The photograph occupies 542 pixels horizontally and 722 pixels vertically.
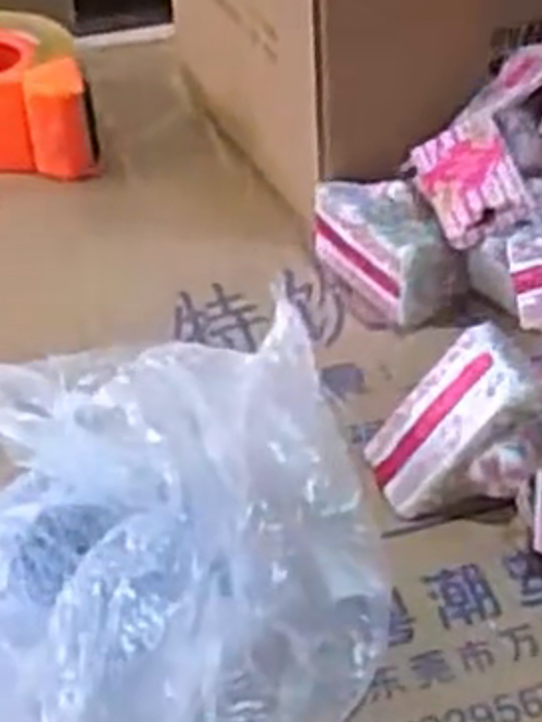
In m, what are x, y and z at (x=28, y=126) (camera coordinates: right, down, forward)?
(-0.146, -0.142, 0.822)

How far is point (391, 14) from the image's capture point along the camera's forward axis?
72.8 cm

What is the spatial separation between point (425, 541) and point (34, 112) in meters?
0.387

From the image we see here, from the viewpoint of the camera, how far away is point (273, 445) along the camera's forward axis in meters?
0.546

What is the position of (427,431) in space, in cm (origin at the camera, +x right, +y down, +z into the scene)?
(7.2, 3.2, 59.2)

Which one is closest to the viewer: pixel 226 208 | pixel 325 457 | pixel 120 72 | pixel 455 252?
pixel 325 457

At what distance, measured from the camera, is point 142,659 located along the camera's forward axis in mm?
461

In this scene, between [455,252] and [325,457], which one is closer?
[325,457]

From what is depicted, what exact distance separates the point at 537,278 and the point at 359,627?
0.221m

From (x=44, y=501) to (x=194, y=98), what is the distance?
16.11 inches

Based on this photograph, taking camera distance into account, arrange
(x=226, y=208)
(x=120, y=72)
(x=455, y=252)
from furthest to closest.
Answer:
(x=120, y=72) > (x=226, y=208) > (x=455, y=252)

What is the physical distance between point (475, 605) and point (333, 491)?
0.084 meters

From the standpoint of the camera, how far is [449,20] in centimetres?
72.7

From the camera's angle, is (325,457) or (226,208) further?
(226,208)

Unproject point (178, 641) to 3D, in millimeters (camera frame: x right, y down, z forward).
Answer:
(-34, 103, 476)

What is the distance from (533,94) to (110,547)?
338mm

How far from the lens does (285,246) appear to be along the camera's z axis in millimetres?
774

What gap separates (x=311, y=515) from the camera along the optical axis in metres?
0.535

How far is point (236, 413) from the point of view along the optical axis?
56.6 centimetres

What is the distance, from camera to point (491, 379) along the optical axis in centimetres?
57.7

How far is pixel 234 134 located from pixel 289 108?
0.044m

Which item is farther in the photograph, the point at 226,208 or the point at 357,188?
the point at 226,208

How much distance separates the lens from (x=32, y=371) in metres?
0.631
